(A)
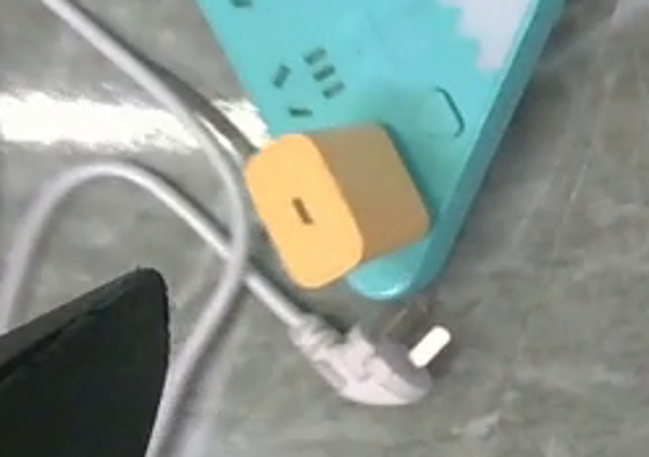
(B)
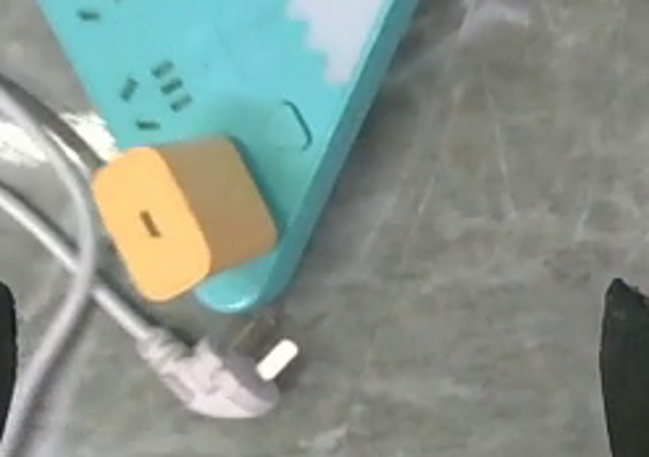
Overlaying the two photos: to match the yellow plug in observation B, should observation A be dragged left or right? left
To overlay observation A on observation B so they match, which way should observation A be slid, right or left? left
